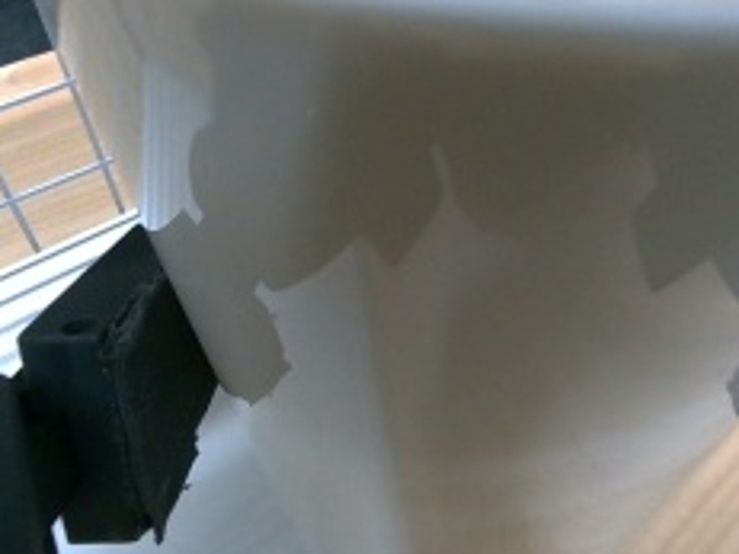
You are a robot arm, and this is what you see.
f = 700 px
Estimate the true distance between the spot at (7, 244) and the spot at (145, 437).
Close to 6.9 inches.

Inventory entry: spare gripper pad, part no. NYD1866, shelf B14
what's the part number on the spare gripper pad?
NYD1866

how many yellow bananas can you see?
None

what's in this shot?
A blurry close-up of a pale surface with a ragged-edged grey area across it, a chunky black block at the left, and a wire grid over a wood-look surface in the upper left.

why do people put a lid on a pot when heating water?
It traps heat and steam, so the water boils sooner.

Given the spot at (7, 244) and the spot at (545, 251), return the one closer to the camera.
The spot at (545, 251) is in front.

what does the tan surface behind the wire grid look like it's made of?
Wood, or a wood-look finish

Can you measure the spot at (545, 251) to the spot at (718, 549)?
~5.6 inches

